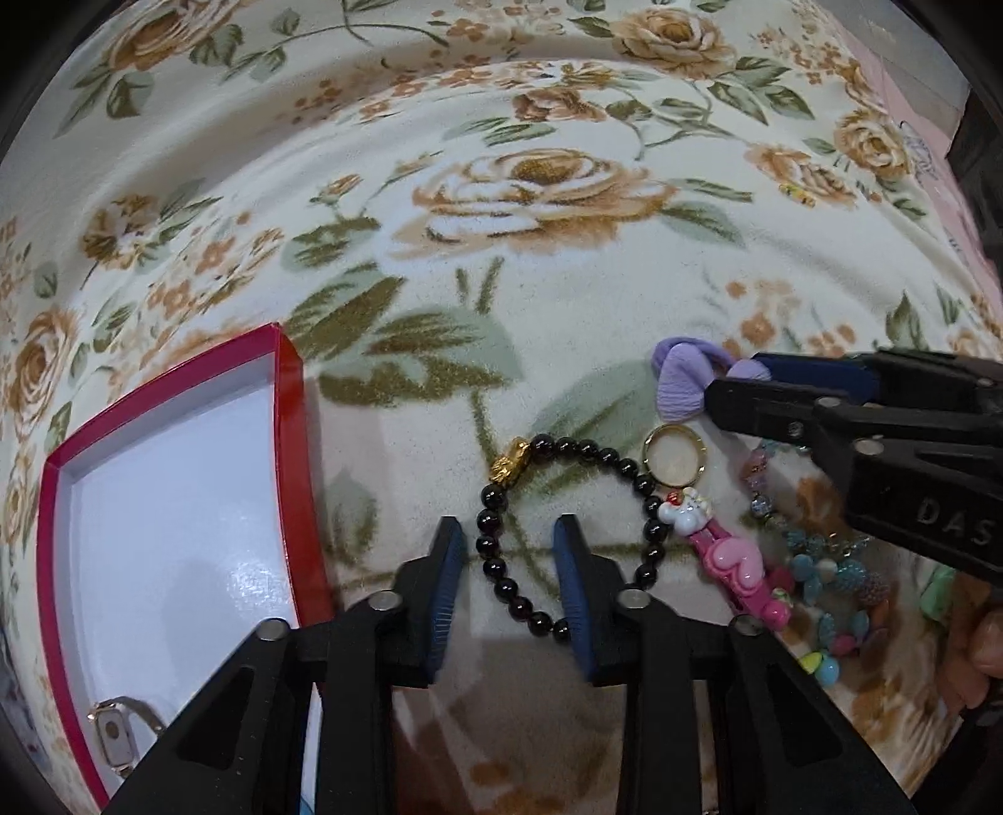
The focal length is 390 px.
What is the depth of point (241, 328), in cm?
17.0
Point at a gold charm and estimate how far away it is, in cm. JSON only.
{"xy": [509, 465], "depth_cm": 12.6}
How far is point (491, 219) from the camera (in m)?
0.18
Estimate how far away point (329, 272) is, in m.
0.18
